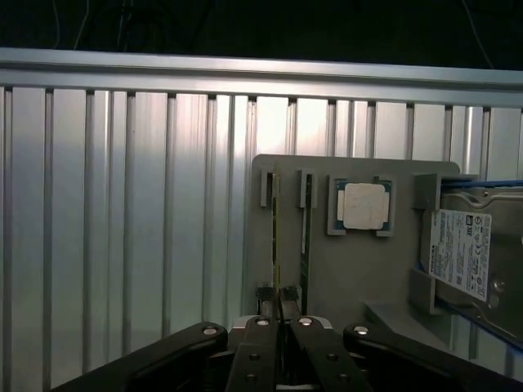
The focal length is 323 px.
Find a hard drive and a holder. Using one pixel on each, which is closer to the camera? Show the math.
Hard drive: at (461, 253), depth: about 25.0 cm
Holder: at (350, 269), depth: about 31.6 cm
Comparison: 25.0 < 31.6
Closer to the camera: hard drive
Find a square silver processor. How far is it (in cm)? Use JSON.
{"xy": [364, 204], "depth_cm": 30.2}
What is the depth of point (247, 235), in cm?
32.1
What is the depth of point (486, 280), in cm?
22.3
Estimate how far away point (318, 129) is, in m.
0.321
